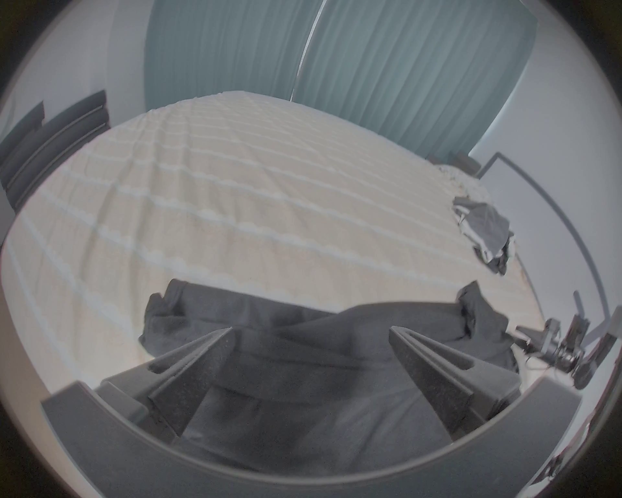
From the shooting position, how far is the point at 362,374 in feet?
0.434

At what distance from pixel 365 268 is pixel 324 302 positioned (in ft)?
0.264

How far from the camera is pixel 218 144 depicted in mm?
300

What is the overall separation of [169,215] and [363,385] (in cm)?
29.1

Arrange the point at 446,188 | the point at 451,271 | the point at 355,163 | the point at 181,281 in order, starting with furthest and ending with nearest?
1. the point at 446,188
2. the point at 355,163
3. the point at 451,271
4. the point at 181,281

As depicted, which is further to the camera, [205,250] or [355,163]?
[355,163]

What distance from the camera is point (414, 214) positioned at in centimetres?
36.6

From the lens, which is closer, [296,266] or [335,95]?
[296,266]

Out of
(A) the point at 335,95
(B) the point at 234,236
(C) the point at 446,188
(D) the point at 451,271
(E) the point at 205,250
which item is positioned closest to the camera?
(E) the point at 205,250

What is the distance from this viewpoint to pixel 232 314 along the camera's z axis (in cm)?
13.6

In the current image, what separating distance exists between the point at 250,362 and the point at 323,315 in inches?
3.18

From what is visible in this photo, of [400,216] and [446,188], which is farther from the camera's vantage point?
[446,188]

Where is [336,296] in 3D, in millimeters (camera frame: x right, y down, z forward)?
(30, 53, 186)

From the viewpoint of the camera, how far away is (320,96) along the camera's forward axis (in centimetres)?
104.6

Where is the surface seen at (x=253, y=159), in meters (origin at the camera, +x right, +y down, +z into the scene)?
(-0.112, -0.177, 0.298)

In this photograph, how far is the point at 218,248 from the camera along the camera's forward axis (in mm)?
175

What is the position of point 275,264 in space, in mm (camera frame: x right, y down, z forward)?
(-40, 17, 186)

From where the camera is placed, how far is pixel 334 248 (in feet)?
0.739

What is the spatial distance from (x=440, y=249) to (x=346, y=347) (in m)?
0.326

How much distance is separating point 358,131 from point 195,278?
949 mm

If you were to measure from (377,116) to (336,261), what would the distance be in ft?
5.000

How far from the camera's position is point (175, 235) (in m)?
0.164

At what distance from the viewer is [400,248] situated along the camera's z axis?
0.890 ft
